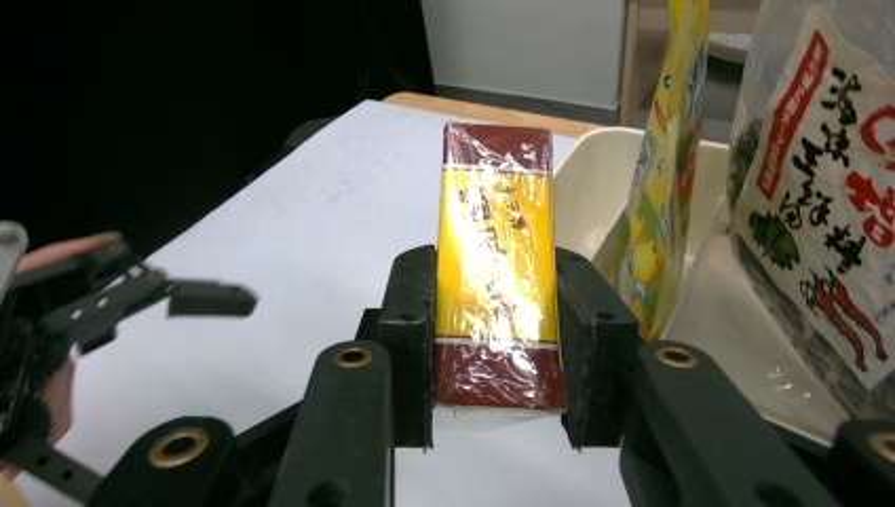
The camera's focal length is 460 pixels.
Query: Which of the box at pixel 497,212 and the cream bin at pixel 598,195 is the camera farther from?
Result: the cream bin
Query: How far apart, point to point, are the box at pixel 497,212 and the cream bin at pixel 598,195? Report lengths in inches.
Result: 10.0 in
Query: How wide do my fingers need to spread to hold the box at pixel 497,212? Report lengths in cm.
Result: 2.4 cm
